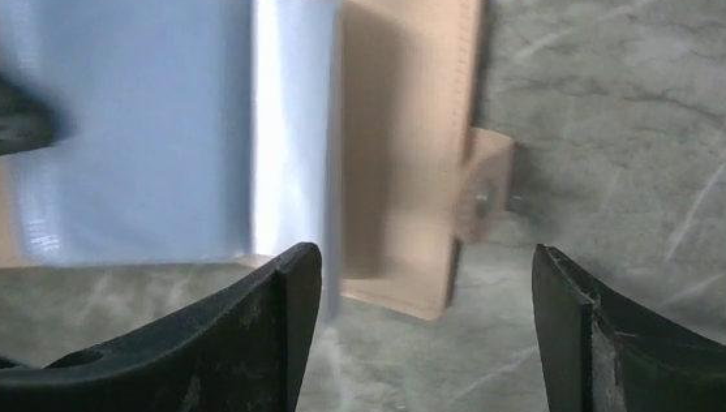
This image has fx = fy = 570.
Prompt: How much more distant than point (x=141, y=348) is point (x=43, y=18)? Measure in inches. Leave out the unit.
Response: 3.1

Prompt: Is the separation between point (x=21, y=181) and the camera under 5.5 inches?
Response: no

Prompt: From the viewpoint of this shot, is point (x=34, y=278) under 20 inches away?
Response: yes

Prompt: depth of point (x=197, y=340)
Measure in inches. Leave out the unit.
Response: 3.5

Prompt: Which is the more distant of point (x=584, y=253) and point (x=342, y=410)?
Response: point (x=342, y=410)

